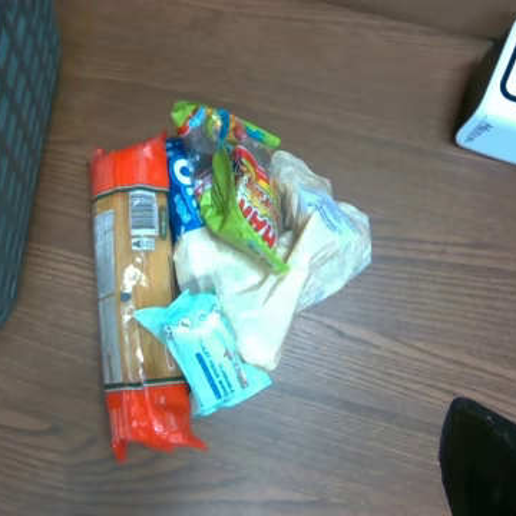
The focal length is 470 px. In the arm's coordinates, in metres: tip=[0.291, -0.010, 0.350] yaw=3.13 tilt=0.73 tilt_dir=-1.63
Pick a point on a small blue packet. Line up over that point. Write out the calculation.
Small blue packet: at (191, 324)
Where the gripper would land: (172, 395)
Error right in the image ≈ 0.014 m
Error up in the image ≈ 0.058 m
Image right, in the arm's axes = (cos(yaw), sin(yaw)) = (cos(3.13), sin(3.13)) = (-1.000, 0.012)
Image up, in the arm's axes = (-sin(yaw), cos(yaw)) = (-0.012, -1.000)
Move = error right × image right + error up × image up = 0.014 × (-1.000, 0.012) + 0.058 × (-0.012, -1.000) = (-0.015, -0.058) m
Target = tip + move = (0.291, -0.010) + (-0.015, -0.058) = (0.276, -0.068) m
Distance to move = √((-0.015)² + (-0.058)²) = 0.060 m
Already lined up (within 0.02 m)? 0.060 ≥ 0.02, so no
